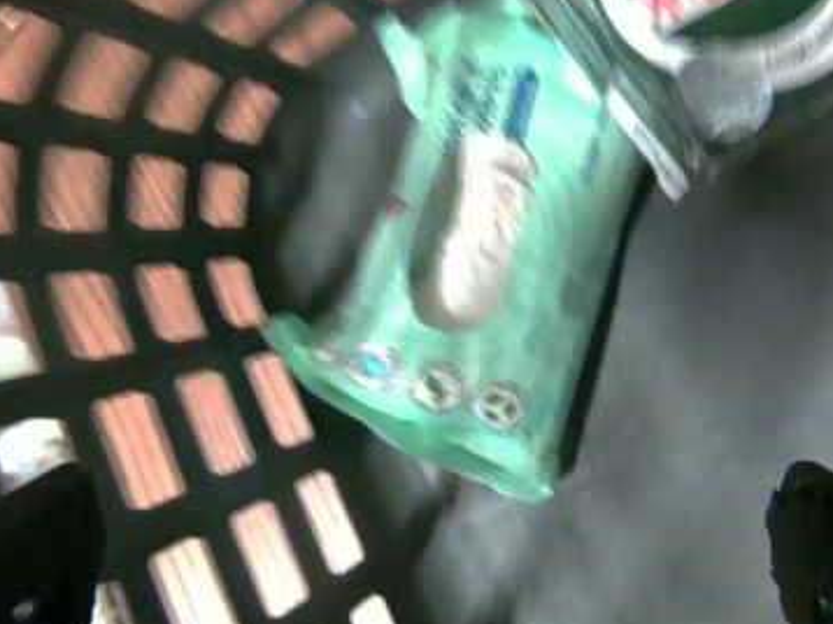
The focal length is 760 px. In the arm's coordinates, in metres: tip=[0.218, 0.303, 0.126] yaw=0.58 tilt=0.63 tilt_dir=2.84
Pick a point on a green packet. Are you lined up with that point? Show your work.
Green packet: pixel (440, 355)
Going straight down, the gripper lands at: (582, 392)
Gap right in the picture ≈ -0.025 m
Gap up in the picture ≈ 0.011 m
Picture right, in the arm's axes = (cos(yaw), sin(yaw)) = (cos(0.58), sin(0.58)) = (0.836, 0.548)
Picture up, in the arm's axes = (-sin(yaw), cos(yaw)) = (-0.548, 0.836)
Move = gap right · picture right + gap up · picture up = -0.025 · (0.836, 0.548) + 0.011 · (-0.548, 0.836) = (-0.027, -0.005) m
New position = tip + move = (0.218, 0.303) + (-0.027, -0.005) = (0.191, 0.298) m
Length of the move = √((-0.027)² + (-0.005)²) = 0.027 m
Lined up (within 0.02 m)? 0.027 ≥ 0.02, so no
